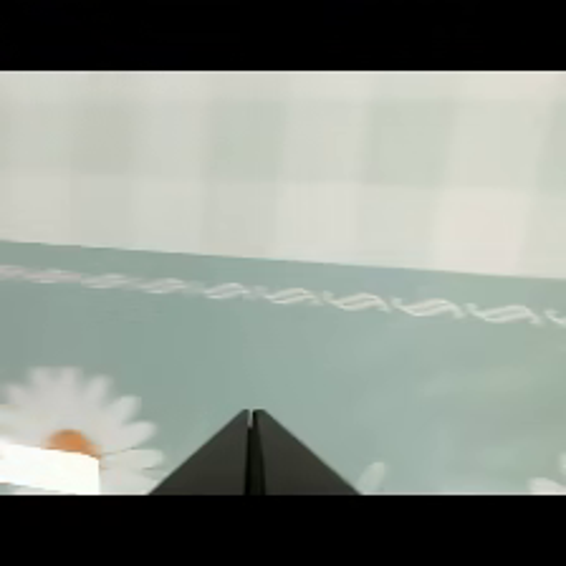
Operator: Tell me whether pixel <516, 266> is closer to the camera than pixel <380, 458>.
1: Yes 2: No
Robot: 1: Yes
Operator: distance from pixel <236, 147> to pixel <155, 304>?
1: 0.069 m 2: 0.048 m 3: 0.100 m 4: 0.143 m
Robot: 3: 0.100 m
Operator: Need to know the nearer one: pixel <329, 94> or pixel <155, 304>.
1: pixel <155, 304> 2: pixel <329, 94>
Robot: 2: pixel <329, 94>
